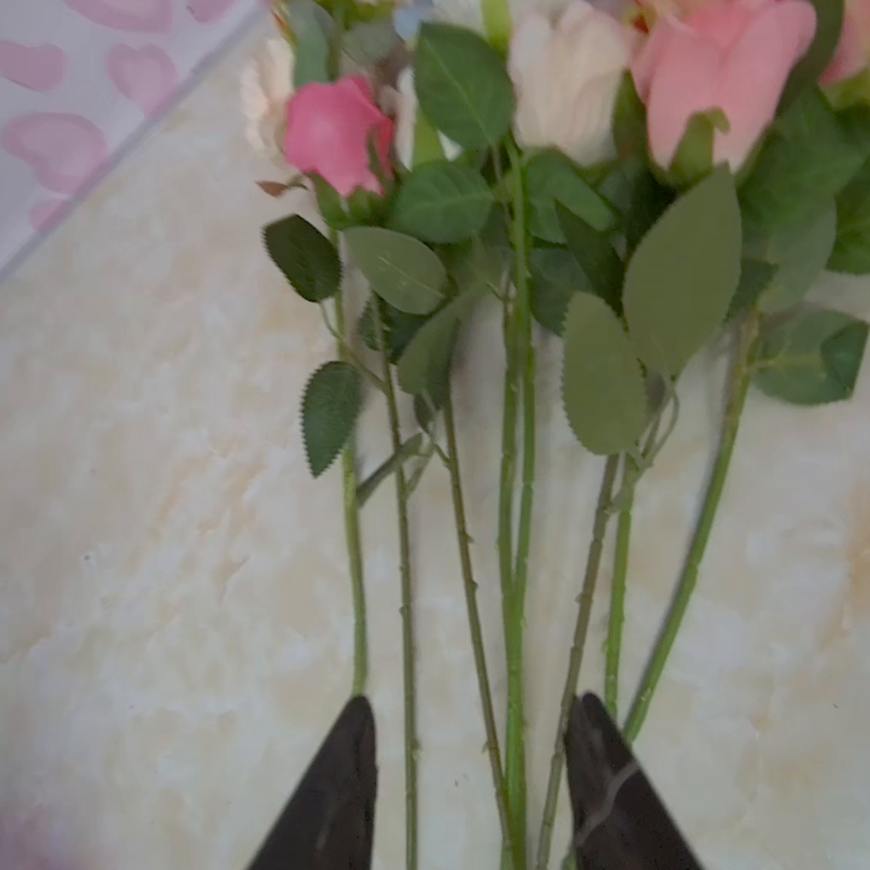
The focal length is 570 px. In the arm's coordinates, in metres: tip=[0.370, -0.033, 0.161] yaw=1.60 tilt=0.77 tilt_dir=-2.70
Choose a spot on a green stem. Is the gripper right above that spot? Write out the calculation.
Green stem: at (406, 585)
Where the gripper would land: (599, 617)
Error right in the image ≈ -0.085 m
Error up in the image ≈ 0.010 m
Image right, in the arm's axes = (cos(yaw), sin(yaw)) = (cos(1.60), sin(1.60)) = (-0.029, 1.000)
Image up, in the arm's axes = (-sin(yaw), cos(yaw)) = (-1.000, -0.029)
Move = error right · image right + error up · image up = -0.085 · (-0.029, 1.000) + 0.010 · (-1.000, -0.029) = (-0.008, -0.085) m
New position = tip + move = (0.370, -0.033) + (-0.008, -0.085) = (0.362, -0.118) m
Distance to move = √((-0.008)² + (-0.085)²) = 0.085 m
Lined up (within 0.02 m)? 0.085 ≥ 0.02, so no
